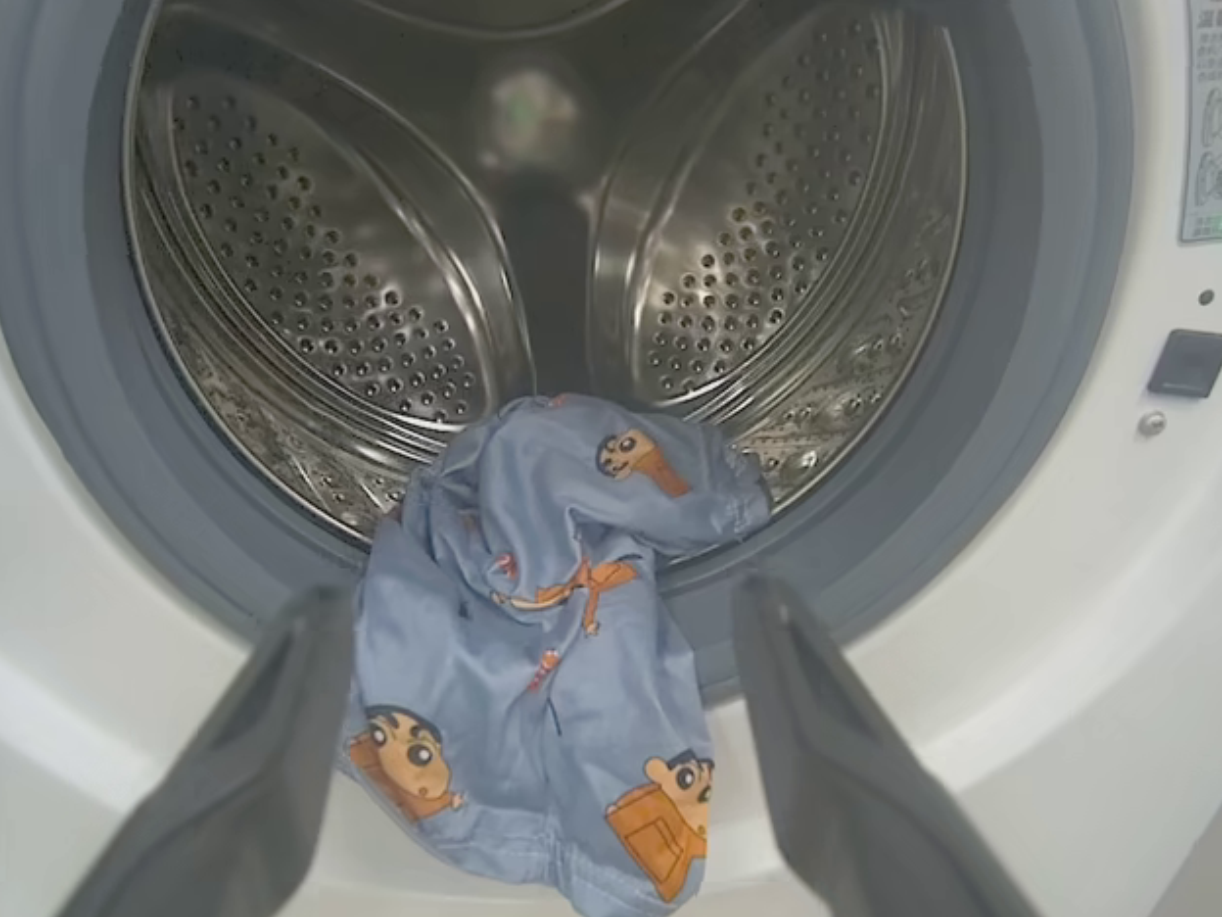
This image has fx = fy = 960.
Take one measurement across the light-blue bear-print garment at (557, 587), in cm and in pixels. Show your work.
Physical size ≈ 18.7 cm
Edge pixels: (503, 878), (592, 401)
Size in the image = √((592 - 503)² + (878 - 401)²) = 485 px
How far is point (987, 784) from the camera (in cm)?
35.8
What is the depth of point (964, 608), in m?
0.343
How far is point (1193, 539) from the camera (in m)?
0.324
